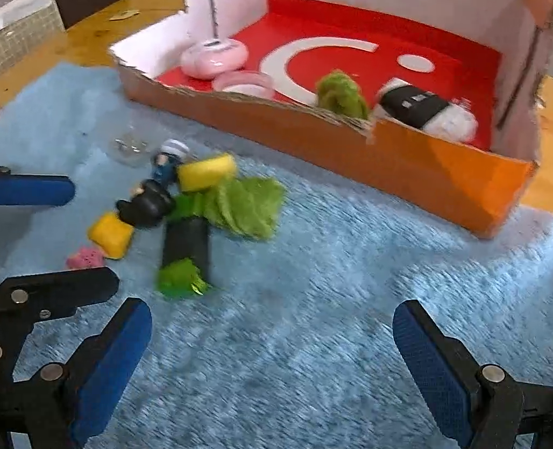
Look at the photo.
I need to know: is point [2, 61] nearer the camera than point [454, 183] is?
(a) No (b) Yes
a
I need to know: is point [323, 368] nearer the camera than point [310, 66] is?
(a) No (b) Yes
b
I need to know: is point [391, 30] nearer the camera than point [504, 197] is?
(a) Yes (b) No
b
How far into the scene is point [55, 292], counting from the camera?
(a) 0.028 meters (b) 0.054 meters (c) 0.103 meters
c
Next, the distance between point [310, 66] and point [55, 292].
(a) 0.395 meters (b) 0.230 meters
b
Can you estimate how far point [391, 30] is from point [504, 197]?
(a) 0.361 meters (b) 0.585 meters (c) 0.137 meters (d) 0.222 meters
d
